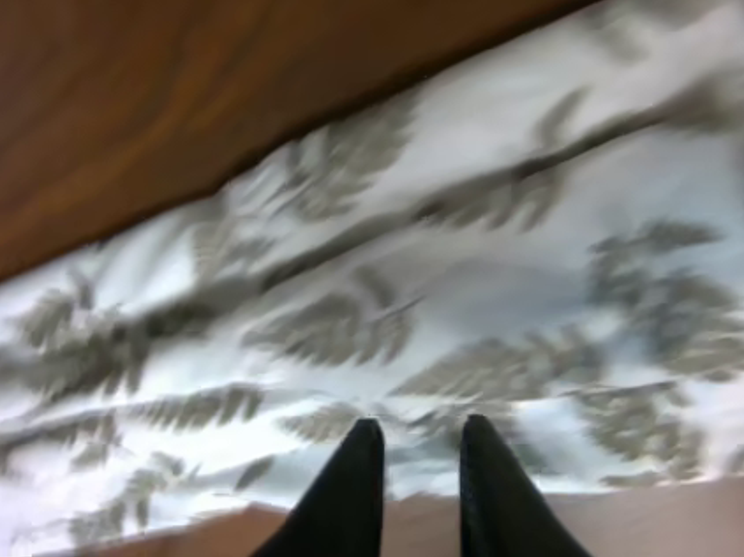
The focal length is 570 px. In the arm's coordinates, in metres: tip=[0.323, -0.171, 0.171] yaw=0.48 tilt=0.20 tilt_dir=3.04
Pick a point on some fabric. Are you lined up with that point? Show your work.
Fabric: pixel (535, 252)
Spot straight below the gripper: (487, 208)
Offset right in the picture ≈ 0.023 m
Offset up in the picture ≈ -0.017 m
Picture right, in the arm's axes = (cos(yaw), sin(yaw)) = (cos(0.48), sin(0.48)) = (0.887, 0.462)
Picture up, in the arm's axes = (-sin(yaw), cos(yaw)) = (-0.462, 0.887)
Move = offset right × picture right + offset up × picture up = 0.023 × (0.887, 0.462) + (-0.017) × (-0.462, 0.887) = (0.028, -0.004) m
Target = tip + move = (0.323, -0.171) + (0.028, -0.004) = (0.351, -0.175) m
Distance to move = √(0.028² + (-0.004)²) = 0.028 m
Lined up (within 0.02 m)? 0.028 ≥ 0.02, so no
